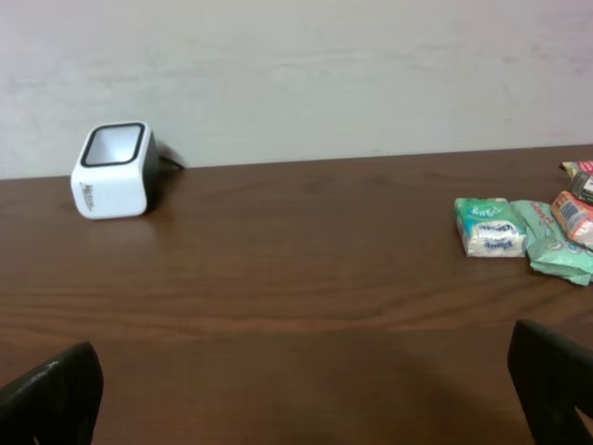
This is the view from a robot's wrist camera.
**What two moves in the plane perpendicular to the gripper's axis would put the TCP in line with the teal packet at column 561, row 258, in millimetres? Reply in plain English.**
To line the gripper up with the teal packet at column 561, row 258 in its own frame, it should move 232 mm right and 102 mm down.

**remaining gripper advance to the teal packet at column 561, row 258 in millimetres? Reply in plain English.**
In the gripper's forward direction, the gap from the tips to the teal packet at column 561, row 258 measures 230 mm.

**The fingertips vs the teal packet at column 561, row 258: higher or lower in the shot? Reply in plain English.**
In the shot, the fingertips appear lower than the teal packet at column 561, row 258.

